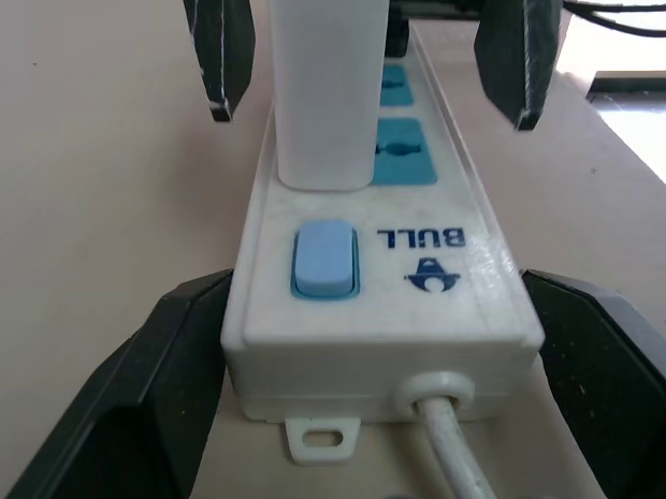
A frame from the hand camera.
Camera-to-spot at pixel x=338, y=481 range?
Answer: Roughly 3.6 in from the viewpoint.
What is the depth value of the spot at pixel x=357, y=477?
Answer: The camera is 3.6 in from the spot at pixel x=357, y=477.
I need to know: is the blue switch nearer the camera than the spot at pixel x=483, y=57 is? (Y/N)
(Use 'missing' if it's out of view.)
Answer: Y
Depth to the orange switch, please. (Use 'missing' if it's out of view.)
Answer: missing
